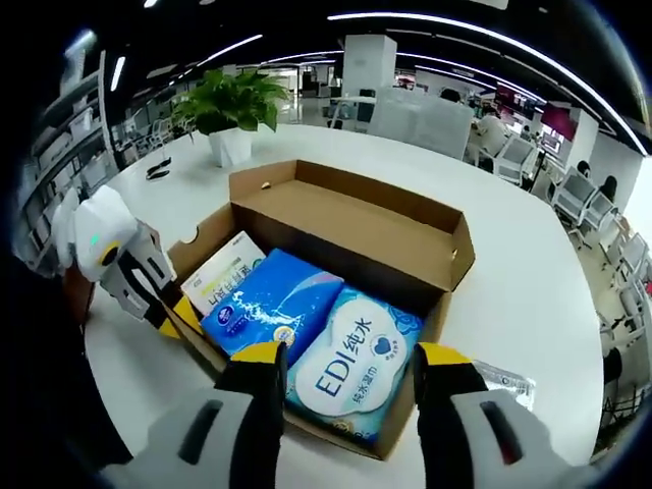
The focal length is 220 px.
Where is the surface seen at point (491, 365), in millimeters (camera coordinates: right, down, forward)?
(196, 152, 194)

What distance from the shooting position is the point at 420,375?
0.265ft

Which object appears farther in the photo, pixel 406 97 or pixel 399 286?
pixel 406 97

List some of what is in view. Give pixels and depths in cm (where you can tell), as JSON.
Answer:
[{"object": "silver foil pouch", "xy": [504, 383]}, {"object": "white table", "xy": [530, 285]}, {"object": "blue soft pack", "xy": [270, 306], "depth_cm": 19.4}, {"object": "potted plant", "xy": [228, 107], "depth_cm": 43.9}]

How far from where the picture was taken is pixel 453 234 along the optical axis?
11.02 inches

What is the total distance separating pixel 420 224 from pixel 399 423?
0.850 feet

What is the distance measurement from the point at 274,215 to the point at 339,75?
5.308m

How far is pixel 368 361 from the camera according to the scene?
0.157m

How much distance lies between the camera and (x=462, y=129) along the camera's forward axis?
722 millimetres

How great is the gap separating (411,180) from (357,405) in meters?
0.529

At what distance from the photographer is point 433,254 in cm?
22.8

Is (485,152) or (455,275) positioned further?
(485,152)

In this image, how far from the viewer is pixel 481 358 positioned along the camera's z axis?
0.670ft

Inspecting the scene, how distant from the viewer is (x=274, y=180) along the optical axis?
341 mm

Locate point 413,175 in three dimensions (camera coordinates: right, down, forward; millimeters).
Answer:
(206, -203, 557)

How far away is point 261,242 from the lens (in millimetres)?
276

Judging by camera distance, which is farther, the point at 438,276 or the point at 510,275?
the point at 510,275

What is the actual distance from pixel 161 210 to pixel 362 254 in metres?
0.554
